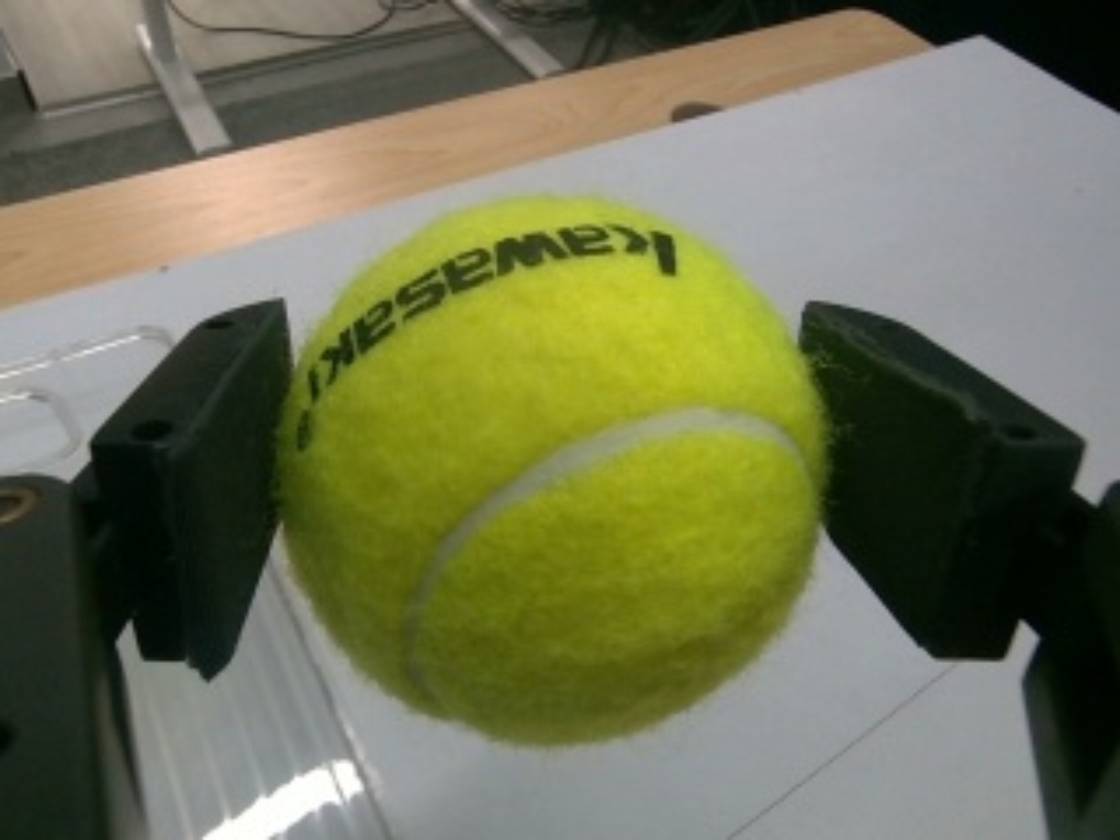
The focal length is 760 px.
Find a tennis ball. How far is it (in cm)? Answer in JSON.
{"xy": [551, 435], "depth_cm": 7.7}
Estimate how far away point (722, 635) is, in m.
0.085
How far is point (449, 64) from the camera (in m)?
1.817
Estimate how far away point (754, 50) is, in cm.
56.1
